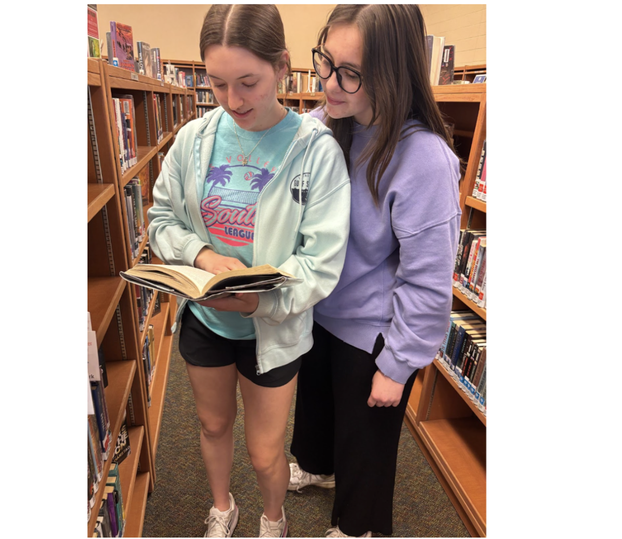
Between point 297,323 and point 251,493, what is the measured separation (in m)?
1.02

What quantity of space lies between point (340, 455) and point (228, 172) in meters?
0.96

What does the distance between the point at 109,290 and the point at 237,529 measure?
1.04 meters

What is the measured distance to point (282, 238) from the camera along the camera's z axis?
3.59ft

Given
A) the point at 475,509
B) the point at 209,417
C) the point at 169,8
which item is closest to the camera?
the point at 209,417

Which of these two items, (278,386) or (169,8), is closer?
(278,386)

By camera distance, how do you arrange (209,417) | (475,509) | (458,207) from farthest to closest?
(475,509) > (209,417) > (458,207)

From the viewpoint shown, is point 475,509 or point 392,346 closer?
point 392,346

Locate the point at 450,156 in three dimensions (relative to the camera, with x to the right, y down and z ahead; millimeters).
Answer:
(344, -278, 1077)

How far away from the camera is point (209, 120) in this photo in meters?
1.17

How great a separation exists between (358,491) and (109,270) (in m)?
1.07

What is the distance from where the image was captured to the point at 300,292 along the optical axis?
1056 mm

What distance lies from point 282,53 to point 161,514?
5.57 ft

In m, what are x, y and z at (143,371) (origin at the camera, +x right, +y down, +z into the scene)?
(-0.64, 0.39, 1.67)

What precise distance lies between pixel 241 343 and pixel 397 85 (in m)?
0.78

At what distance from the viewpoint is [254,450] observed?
4.33 feet

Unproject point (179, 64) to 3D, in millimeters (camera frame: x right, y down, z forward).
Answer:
(-2425, -3793, 8062)

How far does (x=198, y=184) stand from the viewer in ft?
3.68

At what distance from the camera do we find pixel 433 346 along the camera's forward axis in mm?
1173

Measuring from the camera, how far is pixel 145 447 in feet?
5.65

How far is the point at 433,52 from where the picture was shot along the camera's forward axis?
211cm

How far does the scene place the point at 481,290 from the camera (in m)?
1.74

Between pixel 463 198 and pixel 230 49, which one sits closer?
pixel 230 49
